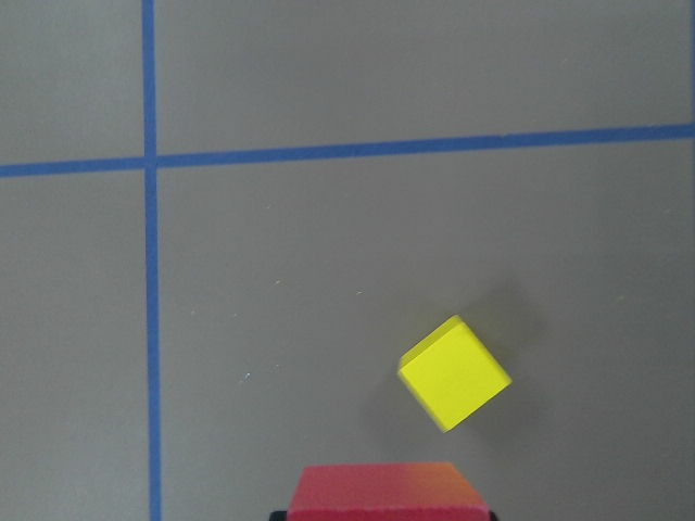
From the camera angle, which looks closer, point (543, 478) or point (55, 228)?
point (543, 478)

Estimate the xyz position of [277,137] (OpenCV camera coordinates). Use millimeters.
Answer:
(-53, -94, 378)

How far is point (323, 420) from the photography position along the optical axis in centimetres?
37.4

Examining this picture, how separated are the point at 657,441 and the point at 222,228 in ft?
1.132

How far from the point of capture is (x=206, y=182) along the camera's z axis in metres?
0.385

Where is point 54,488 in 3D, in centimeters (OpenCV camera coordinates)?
(-23.5, 18.2, 40.2)

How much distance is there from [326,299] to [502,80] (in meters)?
0.201

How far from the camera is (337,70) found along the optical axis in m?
0.372

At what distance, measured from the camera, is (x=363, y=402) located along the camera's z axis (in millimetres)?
370

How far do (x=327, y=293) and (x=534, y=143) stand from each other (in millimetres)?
182

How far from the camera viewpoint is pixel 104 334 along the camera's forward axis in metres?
0.396

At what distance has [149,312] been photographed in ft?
1.284

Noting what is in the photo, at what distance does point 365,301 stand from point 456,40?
0.653 ft

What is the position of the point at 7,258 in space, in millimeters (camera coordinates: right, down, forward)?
(-275, -3, 406)

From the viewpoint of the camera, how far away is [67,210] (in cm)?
40.0

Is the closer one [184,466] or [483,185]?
[483,185]

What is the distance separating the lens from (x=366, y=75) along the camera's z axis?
1.213ft

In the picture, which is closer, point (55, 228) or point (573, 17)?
point (573, 17)

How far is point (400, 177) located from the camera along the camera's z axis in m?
0.367

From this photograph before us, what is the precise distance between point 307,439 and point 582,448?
0.195 m

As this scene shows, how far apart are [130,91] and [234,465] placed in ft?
0.982
